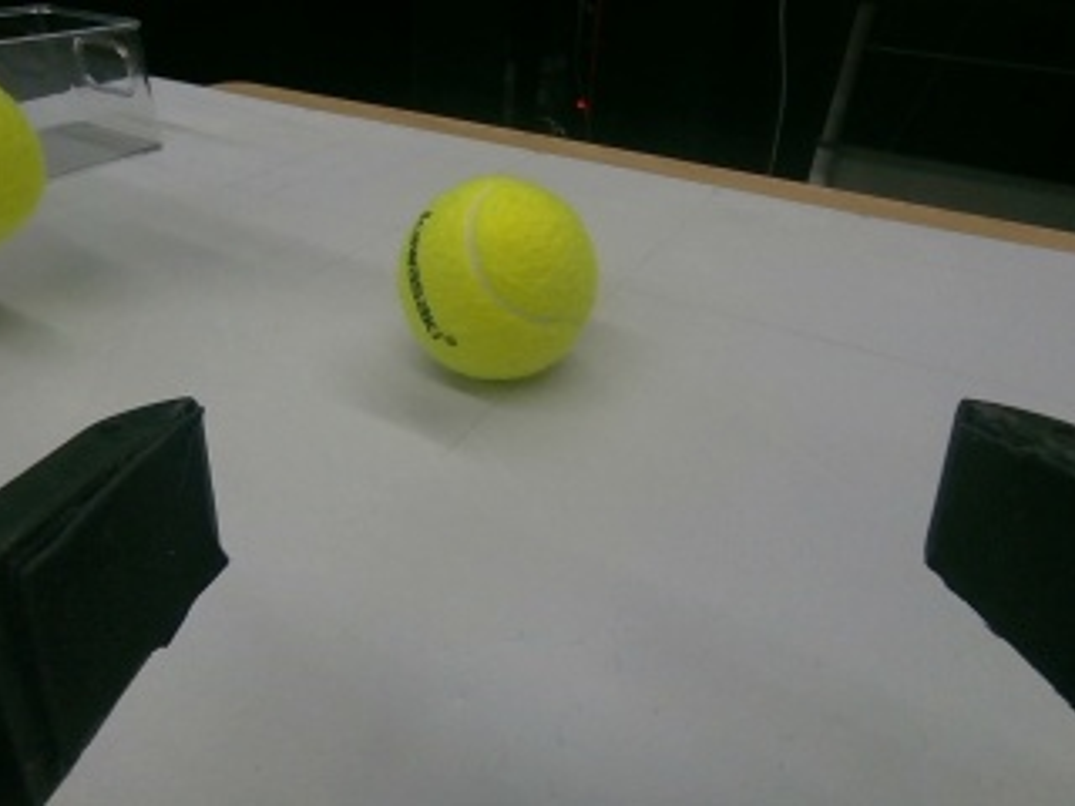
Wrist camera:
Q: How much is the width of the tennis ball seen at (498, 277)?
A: 6 cm
